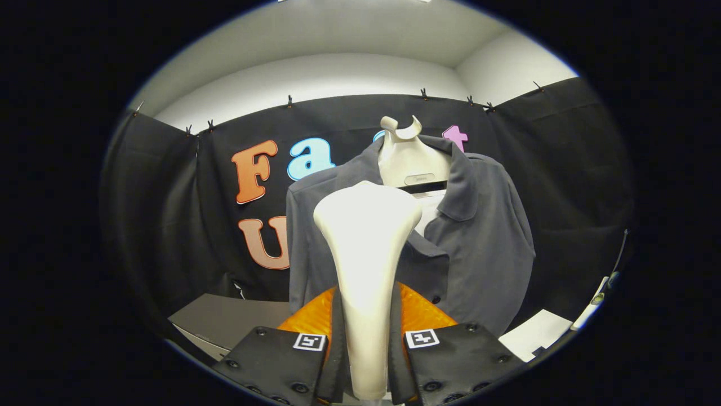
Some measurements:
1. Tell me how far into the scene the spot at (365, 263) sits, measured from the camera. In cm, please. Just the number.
11.4
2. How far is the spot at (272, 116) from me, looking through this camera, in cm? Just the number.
78.0
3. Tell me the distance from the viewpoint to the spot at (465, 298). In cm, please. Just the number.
20.9
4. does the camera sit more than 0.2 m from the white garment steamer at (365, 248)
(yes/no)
no
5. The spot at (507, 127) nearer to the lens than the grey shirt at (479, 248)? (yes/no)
no
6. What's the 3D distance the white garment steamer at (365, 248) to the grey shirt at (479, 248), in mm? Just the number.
206
